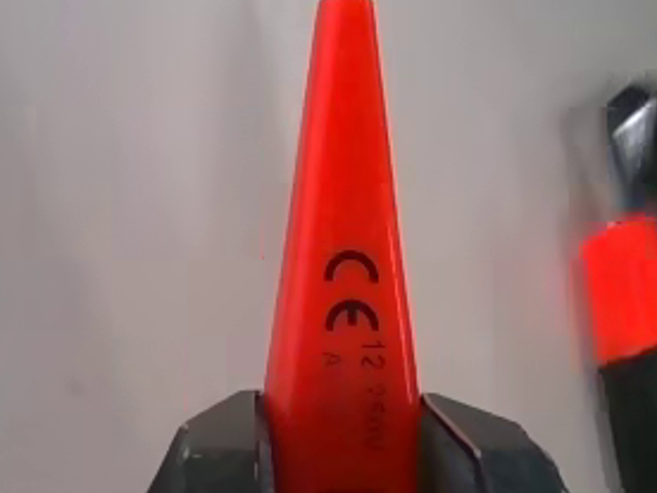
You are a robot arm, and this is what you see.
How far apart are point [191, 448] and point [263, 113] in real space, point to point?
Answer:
The distance is about 63 millimeters.
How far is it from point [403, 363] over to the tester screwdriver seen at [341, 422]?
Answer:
Just about 8 millimeters.
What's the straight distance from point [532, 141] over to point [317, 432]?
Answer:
Approximately 71 millimeters.
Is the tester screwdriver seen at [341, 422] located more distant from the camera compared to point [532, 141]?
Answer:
no
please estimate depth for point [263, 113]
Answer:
Maybe 133 millimeters.
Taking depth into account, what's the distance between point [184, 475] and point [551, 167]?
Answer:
I get 86 millimeters.
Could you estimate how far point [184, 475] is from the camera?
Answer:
Maybe 76 millimeters.
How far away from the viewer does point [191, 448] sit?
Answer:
80 millimeters.
